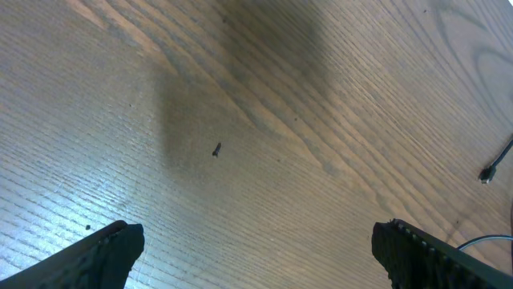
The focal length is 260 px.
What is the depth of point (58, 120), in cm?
18.2
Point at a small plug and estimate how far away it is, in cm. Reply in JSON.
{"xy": [486, 173], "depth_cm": 35.3}
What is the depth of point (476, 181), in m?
0.35
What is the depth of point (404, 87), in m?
0.30
